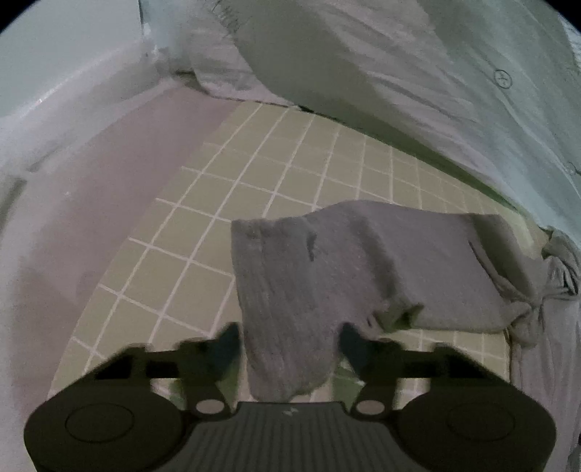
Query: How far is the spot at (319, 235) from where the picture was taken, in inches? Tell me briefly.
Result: The camera sees the spot at (319, 235) at a depth of 9.2 in.
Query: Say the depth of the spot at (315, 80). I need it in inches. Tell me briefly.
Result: The spot at (315, 80) lies at roughly 11.2 in from the camera.
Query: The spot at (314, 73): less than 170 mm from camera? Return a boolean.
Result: False
